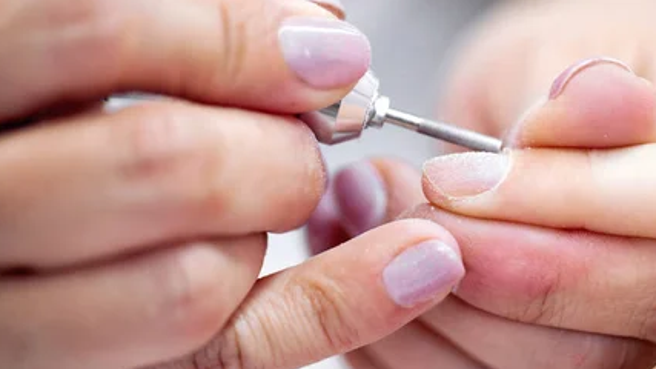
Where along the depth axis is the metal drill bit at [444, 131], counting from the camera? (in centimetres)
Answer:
About 23.3 centimetres.
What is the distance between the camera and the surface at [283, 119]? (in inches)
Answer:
About 8.3 inches.
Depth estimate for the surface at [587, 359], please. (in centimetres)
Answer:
About 24.6 centimetres.
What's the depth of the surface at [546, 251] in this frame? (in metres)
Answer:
About 0.229 metres.
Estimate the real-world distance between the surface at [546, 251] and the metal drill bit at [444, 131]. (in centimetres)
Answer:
About 2.8 centimetres.
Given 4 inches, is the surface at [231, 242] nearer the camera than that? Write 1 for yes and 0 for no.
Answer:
0
